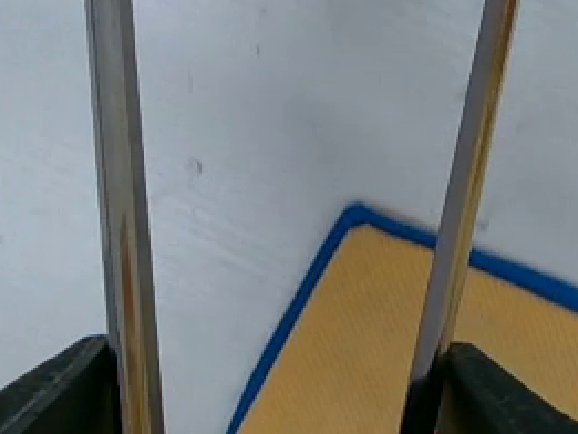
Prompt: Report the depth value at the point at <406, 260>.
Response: ~0.291 m.

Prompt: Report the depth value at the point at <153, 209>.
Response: ~0.293 m.

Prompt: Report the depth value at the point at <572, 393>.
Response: ~0.301 m.

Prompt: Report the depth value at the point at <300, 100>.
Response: ~0.280 m.

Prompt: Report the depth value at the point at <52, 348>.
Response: ~0.308 m.

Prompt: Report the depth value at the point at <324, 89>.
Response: ~0.279 m.

